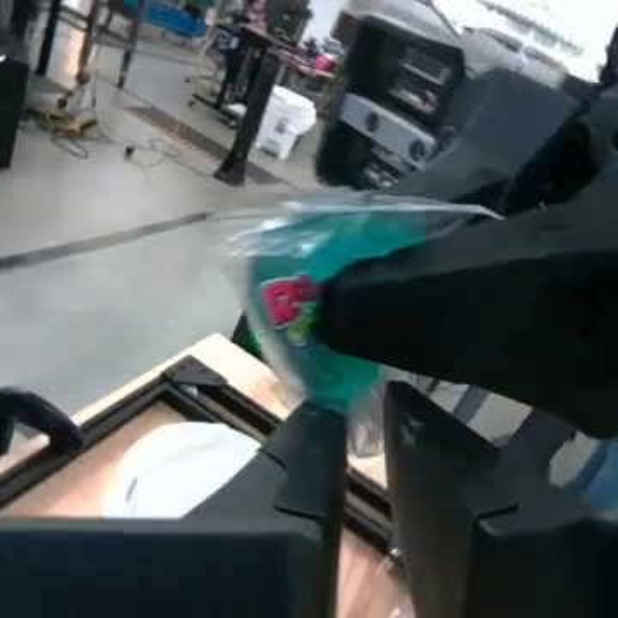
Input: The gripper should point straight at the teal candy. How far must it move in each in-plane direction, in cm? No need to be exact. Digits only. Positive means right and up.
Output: (+0, +4)
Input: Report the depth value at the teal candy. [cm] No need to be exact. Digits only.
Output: 9
